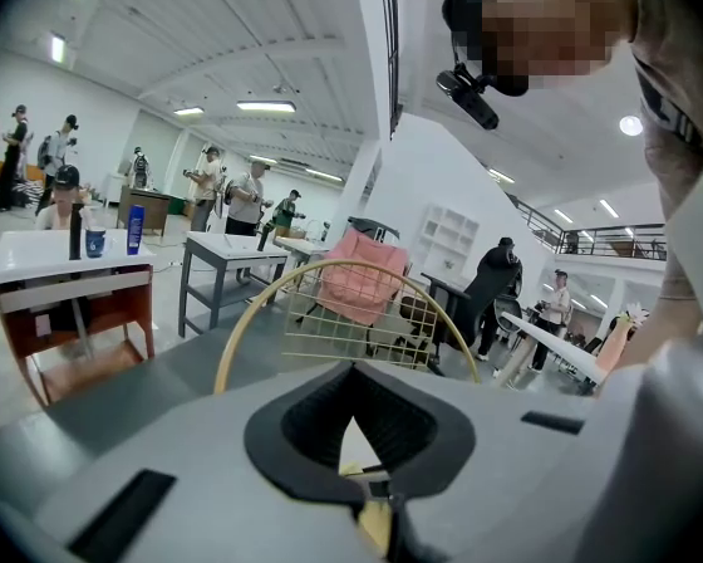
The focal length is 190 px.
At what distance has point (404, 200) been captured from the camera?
10.847 ft

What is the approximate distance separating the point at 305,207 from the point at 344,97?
3.355 metres

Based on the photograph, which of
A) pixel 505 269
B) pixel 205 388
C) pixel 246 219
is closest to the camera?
pixel 205 388

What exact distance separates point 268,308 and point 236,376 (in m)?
0.779

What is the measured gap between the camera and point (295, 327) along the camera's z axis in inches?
55.64

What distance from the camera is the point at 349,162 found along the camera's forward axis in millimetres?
4336

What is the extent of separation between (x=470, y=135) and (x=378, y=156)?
491.9cm

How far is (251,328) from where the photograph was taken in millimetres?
1194

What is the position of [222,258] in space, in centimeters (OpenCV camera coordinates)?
(-68.9, -11.6, 88.5)

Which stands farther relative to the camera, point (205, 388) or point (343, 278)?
point (343, 278)

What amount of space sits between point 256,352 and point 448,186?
3.912 meters

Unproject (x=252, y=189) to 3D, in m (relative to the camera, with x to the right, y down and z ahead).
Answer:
(-1.380, -1.271, 2.255)

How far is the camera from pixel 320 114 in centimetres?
255.5

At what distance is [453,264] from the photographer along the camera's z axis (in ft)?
10.734

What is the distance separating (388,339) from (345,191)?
7.119 ft

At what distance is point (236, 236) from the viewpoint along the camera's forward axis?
136.0 centimetres

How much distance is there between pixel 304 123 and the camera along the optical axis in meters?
2.987

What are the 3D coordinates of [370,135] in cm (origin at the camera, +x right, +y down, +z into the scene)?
(30.4, -225.3, 240.4)

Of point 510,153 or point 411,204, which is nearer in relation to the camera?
point 411,204

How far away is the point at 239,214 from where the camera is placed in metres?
2.314

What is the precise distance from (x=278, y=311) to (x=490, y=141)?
8.159 m

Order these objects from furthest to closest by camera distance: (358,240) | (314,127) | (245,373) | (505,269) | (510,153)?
(510,153) > (314,127) > (358,240) > (505,269) > (245,373)

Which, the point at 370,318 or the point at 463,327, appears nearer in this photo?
the point at 463,327
